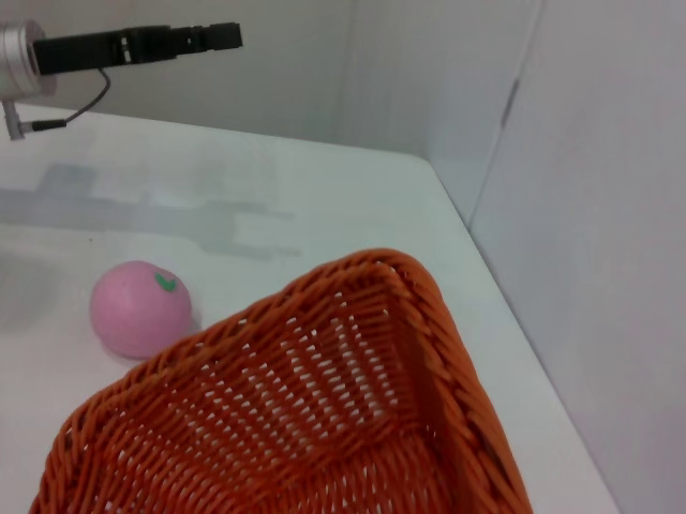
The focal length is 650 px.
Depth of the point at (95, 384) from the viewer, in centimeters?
The point at (95, 384) lies at roughly 43.8 centimeters from the camera.
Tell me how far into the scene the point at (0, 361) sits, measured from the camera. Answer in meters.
Along the camera's viewing axis, the point at (0, 361) is 0.442 meters out.
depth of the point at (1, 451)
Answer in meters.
The range from the camera to the point at (1, 451) is 0.387 meters.
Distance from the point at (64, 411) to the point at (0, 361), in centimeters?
The straight-line distance between the point at (0, 361) and the point at (64, 411) is 6.6 centimeters.
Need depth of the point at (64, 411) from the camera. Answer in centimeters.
Along the camera's viewing axis, the point at (64, 411) is 41.7 centimeters out.
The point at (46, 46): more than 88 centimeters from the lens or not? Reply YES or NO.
NO
